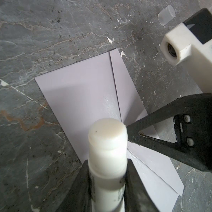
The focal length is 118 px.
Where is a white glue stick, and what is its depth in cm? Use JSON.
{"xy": [107, 146], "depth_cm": 6.0}
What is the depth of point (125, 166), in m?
0.071
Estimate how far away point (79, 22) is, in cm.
14.2
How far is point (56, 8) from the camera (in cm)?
12.9
